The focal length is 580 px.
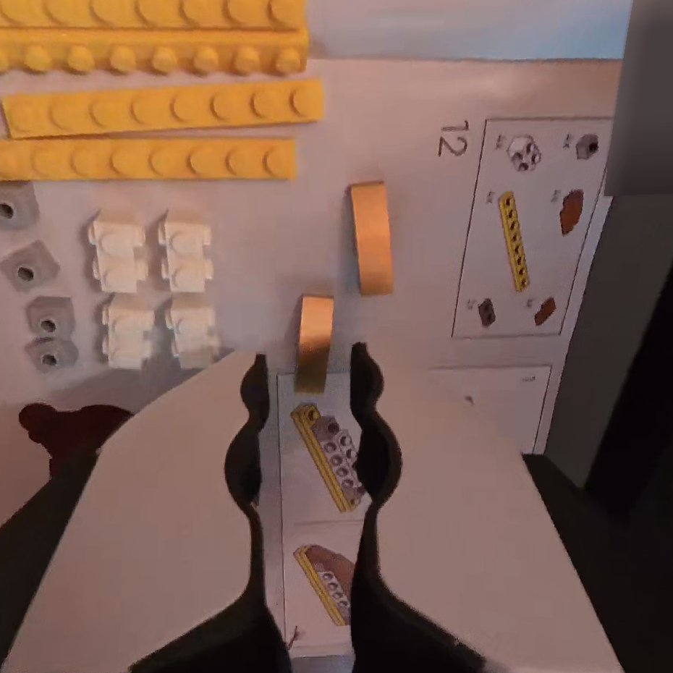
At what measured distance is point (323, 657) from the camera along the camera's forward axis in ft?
0.686

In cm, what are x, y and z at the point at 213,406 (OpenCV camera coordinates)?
(-2.2, 1.4, 10.3)

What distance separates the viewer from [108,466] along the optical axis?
8.8 centimetres

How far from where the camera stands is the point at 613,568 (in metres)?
0.073

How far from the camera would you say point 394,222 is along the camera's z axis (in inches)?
5.68

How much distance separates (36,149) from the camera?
12.5 centimetres

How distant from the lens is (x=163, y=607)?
0.066 m

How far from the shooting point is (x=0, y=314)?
0.142 m

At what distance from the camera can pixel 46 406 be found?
154 mm

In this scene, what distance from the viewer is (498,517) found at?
0.264 feet

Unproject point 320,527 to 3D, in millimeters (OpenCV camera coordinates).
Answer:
(-5, 64, 183)
